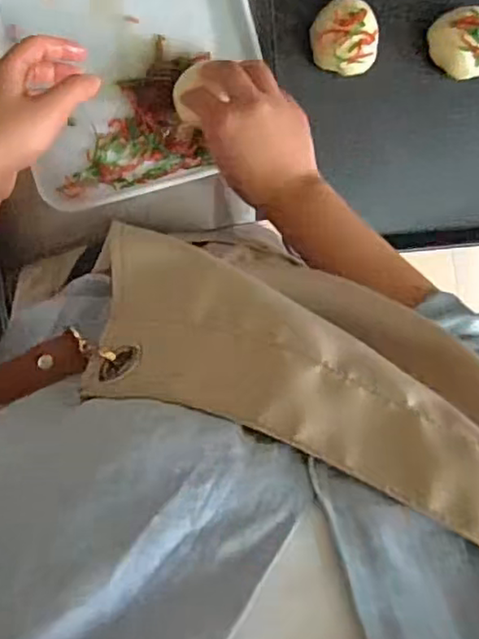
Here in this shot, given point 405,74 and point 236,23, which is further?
point 405,74

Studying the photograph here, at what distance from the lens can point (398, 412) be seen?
0.254 metres

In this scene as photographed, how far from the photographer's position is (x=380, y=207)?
79.6cm

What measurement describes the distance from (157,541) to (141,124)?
0.458 meters

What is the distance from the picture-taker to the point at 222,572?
19.9 centimetres

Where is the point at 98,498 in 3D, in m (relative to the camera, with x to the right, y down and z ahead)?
(-0.044, 0.054, 0.203)

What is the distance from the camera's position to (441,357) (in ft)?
1.081

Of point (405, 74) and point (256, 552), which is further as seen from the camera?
point (405, 74)

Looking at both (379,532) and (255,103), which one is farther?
(255,103)

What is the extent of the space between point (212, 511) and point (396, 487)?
0.203ft

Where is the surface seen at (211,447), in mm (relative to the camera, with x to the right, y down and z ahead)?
(-11, 42, 227)

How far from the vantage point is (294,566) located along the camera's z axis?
206 millimetres

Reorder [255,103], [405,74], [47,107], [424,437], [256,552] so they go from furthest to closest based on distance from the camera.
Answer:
[405,74] > [255,103] > [47,107] > [424,437] > [256,552]

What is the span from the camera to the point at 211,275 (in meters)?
0.294

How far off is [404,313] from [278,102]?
9.21 inches

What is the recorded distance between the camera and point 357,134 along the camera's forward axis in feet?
2.548

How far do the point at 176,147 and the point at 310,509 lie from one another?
0.439 m

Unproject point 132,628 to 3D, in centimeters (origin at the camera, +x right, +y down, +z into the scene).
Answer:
(-3.0, 8.0, 18.2)

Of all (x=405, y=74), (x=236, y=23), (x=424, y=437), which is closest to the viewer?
(x=424, y=437)

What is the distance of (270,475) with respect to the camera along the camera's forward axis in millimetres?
224

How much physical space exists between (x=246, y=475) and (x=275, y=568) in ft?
0.098

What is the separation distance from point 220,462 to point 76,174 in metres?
0.414

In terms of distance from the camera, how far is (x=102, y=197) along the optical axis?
1.897 feet
